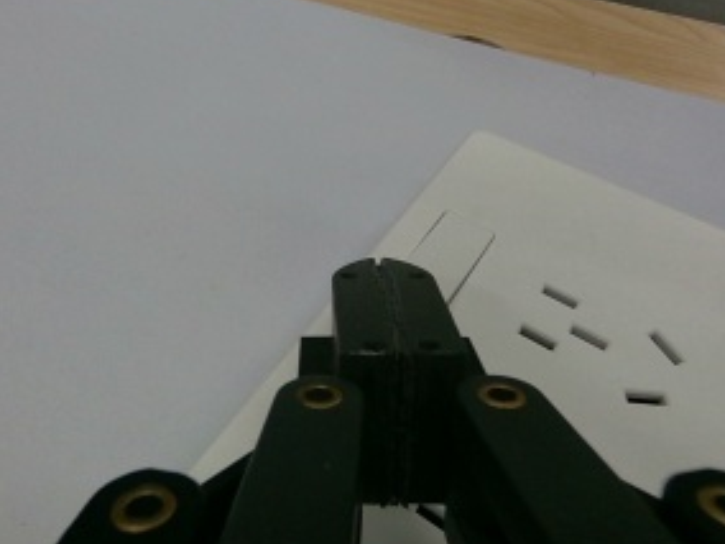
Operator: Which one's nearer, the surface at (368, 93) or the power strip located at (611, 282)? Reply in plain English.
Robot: Of the surface at (368, 93) and the power strip located at (611, 282), the shallower in depth is the power strip located at (611, 282).
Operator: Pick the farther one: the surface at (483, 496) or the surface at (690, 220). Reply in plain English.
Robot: From the camera's viewpoint, the farther of the surface at (483, 496) and the surface at (690, 220) is the surface at (690, 220).
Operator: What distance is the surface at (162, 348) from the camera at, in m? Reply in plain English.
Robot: The surface at (162, 348) is at a depth of 0.143 m.
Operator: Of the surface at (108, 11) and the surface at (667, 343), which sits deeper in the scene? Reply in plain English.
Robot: When the surface at (108, 11) and the surface at (667, 343) are compared by camera distance, the farther is the surface at (108, 11).
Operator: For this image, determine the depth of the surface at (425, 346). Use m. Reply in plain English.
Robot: The z-distance from the camera to the surface at (425, 346) is 0.078 m.
